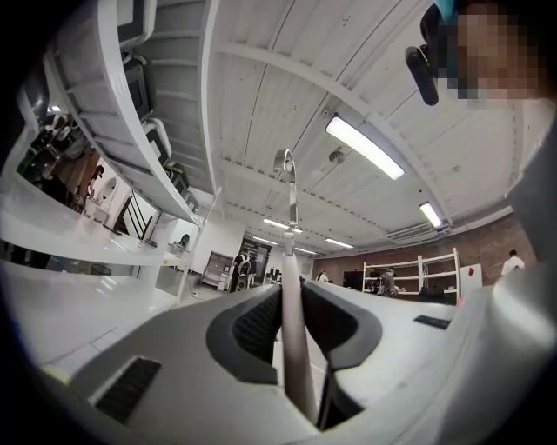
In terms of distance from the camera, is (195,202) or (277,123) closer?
(195,202)

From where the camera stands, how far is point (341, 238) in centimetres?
409.1

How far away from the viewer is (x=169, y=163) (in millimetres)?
689

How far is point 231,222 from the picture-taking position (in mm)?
4175

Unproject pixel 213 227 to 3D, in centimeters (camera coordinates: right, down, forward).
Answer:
(-222.4, 21.5, 391.1)

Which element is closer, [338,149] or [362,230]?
[338,149]

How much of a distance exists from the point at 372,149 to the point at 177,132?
172.4 centimetres

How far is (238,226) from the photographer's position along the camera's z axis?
4219 mm

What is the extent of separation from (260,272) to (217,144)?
3.67m

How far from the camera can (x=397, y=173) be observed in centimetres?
120.7

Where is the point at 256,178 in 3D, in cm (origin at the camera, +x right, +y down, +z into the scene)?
(-49.9, -78.3, 234.9)

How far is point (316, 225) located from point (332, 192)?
1.54m

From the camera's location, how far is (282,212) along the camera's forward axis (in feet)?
11.60

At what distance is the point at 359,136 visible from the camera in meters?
1.03

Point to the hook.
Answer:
[285, 165]

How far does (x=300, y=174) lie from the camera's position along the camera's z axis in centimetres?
219.0

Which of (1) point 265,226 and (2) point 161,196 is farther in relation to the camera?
(1) point 265,226

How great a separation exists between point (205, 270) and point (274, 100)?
4.14 meters
